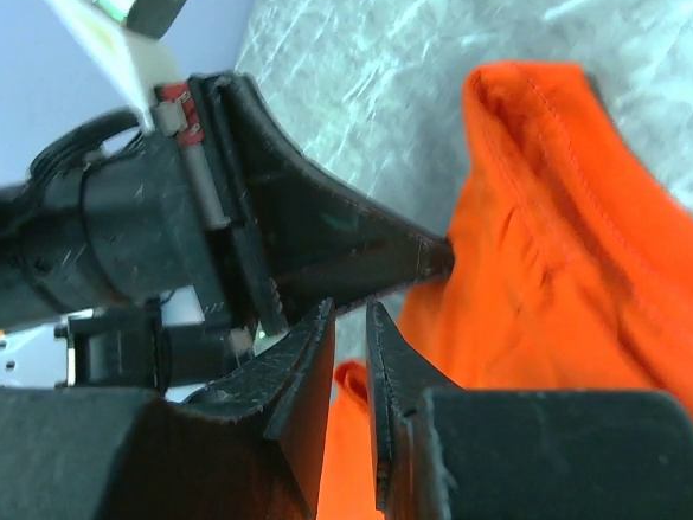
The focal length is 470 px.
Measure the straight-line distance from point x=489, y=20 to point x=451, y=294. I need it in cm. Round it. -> 12
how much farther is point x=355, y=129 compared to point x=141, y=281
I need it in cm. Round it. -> 11
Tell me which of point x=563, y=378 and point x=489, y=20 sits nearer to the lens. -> point x=563, y=378
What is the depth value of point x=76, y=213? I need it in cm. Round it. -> 17
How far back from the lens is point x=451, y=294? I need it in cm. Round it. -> 20
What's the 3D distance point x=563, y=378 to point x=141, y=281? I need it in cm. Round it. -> 16
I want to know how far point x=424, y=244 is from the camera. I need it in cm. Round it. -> 20
